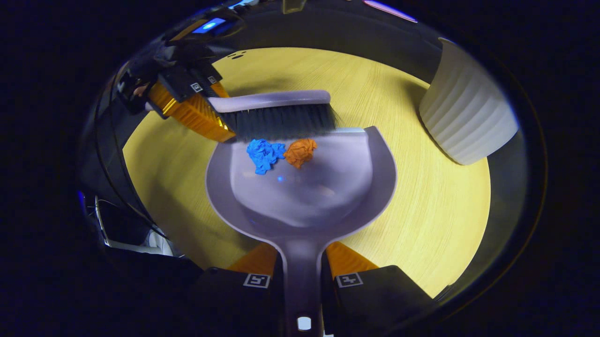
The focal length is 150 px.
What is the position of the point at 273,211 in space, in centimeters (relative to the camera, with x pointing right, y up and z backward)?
(-3.1, -5.0, -16.0)

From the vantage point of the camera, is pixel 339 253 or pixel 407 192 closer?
pixel 339 253

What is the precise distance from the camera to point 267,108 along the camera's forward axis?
149 mm

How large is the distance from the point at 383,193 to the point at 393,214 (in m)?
0.050

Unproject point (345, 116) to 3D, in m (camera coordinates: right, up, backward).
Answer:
(0.069, 0.099, -0.212)

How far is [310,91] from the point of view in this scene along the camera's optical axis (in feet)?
0.472

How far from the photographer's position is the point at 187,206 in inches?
6.98

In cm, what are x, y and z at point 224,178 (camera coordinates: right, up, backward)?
(-9.2, -0.8, -16.4)

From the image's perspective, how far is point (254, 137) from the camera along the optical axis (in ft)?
0.565

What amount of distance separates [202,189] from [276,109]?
0.163 metres

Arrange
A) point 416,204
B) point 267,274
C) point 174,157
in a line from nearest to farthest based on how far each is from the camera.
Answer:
point 267,274, point 416,204, point 174,157

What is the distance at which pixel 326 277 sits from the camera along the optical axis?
0.073 meters

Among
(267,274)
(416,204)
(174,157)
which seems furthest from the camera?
(174,157)

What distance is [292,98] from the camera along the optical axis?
5.57 inches

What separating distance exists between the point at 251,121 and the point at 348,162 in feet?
0.416

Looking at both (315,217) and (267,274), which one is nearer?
(267,274)

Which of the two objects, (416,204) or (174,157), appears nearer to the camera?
(416,204)

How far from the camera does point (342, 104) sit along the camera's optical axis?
22.3 cm

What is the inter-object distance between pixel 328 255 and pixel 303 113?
16.2cm

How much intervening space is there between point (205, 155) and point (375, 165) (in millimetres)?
248

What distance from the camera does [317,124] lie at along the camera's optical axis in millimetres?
167

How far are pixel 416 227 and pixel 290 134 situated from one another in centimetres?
21.0

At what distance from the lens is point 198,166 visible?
7.83 inches
